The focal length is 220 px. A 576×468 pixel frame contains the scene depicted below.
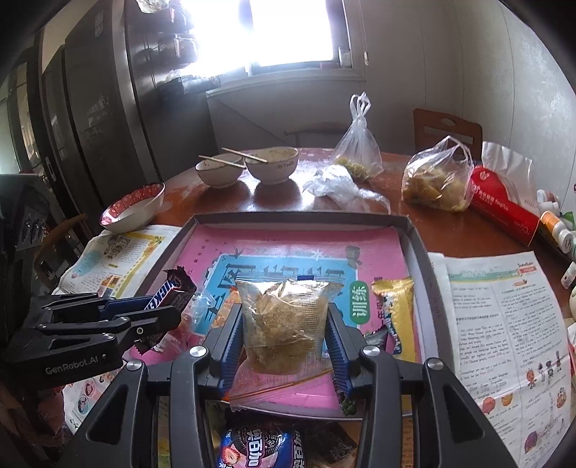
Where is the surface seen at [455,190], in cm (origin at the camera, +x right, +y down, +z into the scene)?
(30.0, -10.9, 29.3)

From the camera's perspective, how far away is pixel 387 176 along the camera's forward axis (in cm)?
44.0

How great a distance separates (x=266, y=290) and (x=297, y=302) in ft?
0.06

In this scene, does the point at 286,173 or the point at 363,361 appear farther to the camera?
the point at 286,173

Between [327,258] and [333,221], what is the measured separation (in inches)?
2.19

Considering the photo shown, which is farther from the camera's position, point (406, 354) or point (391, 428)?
point (406, 354)

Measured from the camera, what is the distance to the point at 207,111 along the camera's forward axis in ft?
3.46

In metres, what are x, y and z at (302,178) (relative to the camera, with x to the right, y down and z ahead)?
(0.036, -0.158, 0.459)

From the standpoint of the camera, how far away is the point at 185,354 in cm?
7.4

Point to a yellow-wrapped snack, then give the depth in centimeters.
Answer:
(394, 310), 15.7 centimeters

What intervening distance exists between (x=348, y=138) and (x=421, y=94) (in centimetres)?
97.2

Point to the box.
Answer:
(299, 217)

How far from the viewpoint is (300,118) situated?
1.08 m

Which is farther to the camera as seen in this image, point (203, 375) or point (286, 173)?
point (286, 173)

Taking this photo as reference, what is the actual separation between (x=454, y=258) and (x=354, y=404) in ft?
0.78

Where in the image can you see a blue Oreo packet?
(263,446)

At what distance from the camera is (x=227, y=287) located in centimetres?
23.9

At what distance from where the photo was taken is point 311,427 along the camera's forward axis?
0.12 meters

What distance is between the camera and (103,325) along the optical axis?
0.09 metres

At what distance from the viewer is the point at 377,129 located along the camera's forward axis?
101.8 cm
